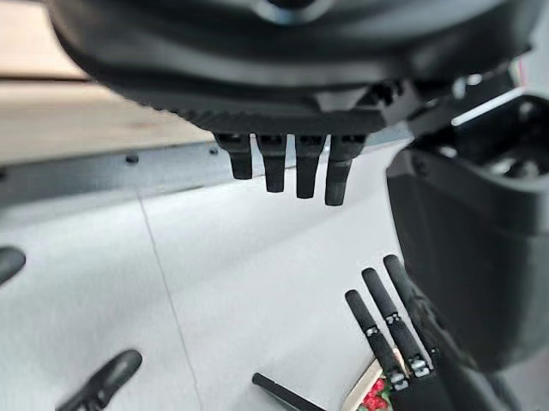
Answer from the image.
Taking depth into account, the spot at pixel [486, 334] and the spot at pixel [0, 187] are 294 mm apart.
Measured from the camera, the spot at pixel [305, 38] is 44 mm away.
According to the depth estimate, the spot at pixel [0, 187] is 188 mm from the camera.
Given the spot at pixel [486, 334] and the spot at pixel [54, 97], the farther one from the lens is the spot at pixel [54, 97].
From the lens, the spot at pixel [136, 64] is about 48 mm away.
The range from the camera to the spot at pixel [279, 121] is 74 mm.
